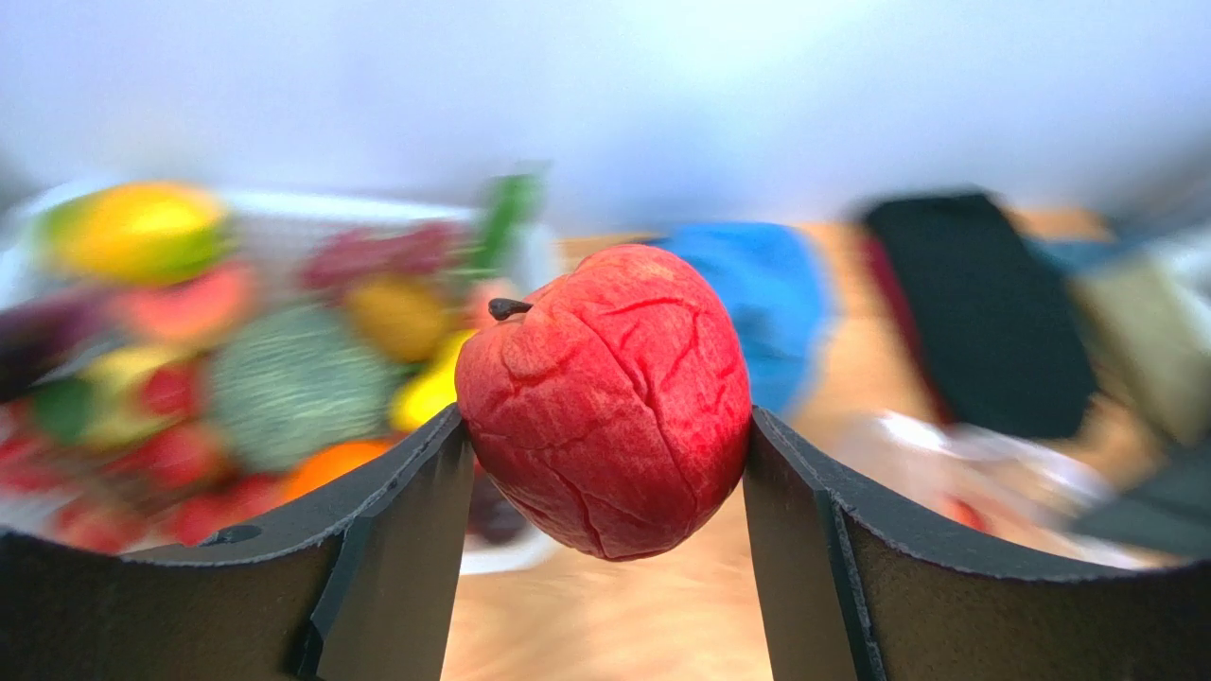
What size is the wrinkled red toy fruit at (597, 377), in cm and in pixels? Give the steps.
Actual size ≈ 5.9 cm
Edges: (538, 289), (698, 529)
Apparent size = √((698 − 538)² + (529 − 289)²) = 288 px
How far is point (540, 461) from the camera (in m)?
0.12
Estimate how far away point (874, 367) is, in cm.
64.3
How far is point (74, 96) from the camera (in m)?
0.36
